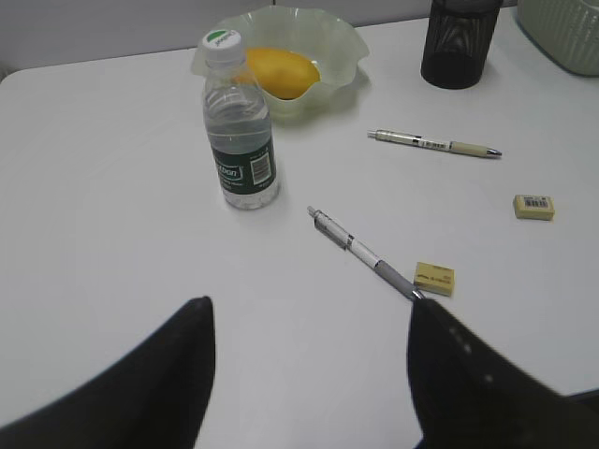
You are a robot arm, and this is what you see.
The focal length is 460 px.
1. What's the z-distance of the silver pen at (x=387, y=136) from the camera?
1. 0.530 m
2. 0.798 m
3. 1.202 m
1
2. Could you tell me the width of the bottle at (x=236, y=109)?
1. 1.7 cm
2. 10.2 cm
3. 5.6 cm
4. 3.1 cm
3
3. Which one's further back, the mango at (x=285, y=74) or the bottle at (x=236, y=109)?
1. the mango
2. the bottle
1
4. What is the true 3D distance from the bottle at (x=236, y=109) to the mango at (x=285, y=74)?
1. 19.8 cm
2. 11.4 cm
1
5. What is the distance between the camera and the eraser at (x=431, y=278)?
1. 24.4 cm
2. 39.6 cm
2
